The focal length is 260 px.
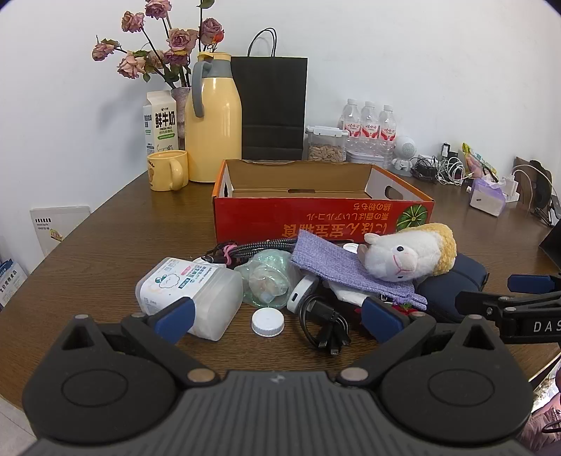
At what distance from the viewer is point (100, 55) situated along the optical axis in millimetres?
456

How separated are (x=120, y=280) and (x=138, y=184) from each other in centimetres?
40.1

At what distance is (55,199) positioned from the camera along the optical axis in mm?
822

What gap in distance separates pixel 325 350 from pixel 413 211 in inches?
10.18

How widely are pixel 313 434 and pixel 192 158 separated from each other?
0.611m

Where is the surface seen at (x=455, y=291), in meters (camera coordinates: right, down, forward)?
(0.194, 0.063, 0.235)

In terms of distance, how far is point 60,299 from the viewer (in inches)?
8.83

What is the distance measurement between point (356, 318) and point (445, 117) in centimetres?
93.2

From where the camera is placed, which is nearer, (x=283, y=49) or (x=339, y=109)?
(x=283, y=49)

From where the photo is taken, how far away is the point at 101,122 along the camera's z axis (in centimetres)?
71.7

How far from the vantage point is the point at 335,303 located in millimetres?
230

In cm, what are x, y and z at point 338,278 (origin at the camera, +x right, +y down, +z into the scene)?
(5.1, 3.8, 22.0)

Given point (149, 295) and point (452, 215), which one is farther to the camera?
point (452, 215)

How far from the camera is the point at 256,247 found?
0.879 ft

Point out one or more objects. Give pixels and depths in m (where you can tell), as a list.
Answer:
- white cap [268, 323]: 0.223 m
- white wipes tub [185, 291]
- yellow mug [168, 170]: 0.518 m
- black paper bag [269, 109]: 0.660 m
- yellow flask [213, 119]: 0.529 m
- coiled black cable [323, 323]

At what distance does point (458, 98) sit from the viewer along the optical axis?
731mm

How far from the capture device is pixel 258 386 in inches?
2.18

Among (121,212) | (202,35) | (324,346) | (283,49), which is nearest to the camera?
(324,346)
